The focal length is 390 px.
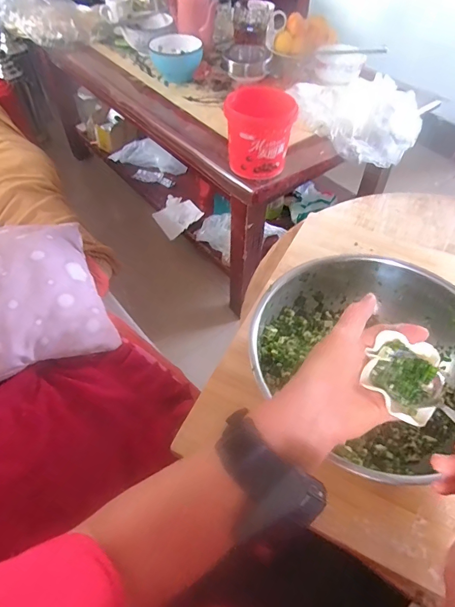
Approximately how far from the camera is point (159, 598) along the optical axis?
0.921 feet

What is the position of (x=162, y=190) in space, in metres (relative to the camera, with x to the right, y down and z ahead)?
(-0.222, -0.386, 1.340)

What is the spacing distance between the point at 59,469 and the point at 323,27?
123.7 centimetres

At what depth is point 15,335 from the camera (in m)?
0.580

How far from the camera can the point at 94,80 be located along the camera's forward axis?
45.07 inches

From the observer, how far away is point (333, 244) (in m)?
0.660

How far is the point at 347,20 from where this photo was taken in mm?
1995

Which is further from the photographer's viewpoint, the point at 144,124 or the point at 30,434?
the point at 144,124

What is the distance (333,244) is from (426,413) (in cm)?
38.7

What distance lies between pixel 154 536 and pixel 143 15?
4.751 ft

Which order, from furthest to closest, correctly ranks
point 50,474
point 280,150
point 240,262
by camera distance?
point 240,262
point 280,150
point 50,474

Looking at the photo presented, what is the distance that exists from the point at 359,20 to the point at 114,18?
139.7 cm

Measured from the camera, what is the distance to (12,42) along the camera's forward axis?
170.5cm

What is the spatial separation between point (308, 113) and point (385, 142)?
0.574 feet

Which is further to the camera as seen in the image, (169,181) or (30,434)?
(169,181)

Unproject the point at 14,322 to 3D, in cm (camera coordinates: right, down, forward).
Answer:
(-32.0, 2.9, 58.7)

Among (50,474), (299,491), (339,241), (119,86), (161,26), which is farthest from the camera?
(161,26)

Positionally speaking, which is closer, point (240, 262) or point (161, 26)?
point (240, 262)

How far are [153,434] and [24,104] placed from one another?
1.632 meters

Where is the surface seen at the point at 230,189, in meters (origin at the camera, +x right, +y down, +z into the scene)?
(0.006, -0.241, 0.825)

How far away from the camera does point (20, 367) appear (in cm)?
58.7

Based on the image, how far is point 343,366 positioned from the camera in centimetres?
31.5

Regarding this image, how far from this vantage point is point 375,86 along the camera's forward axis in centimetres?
102.7
